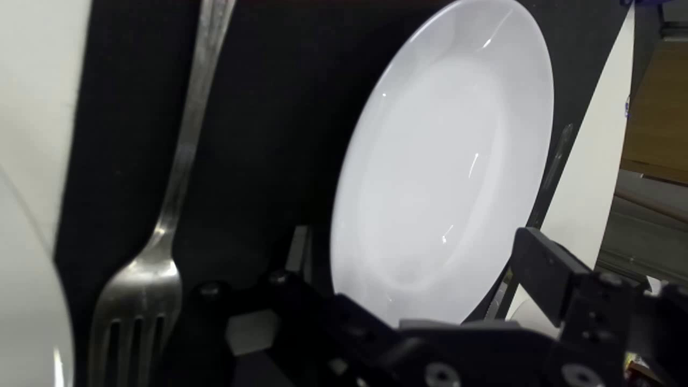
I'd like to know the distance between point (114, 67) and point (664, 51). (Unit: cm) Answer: Around 419.0 centimetres.
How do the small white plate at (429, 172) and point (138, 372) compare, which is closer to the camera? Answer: Point (138, 372).
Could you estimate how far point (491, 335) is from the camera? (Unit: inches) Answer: Around 3.4 inches.
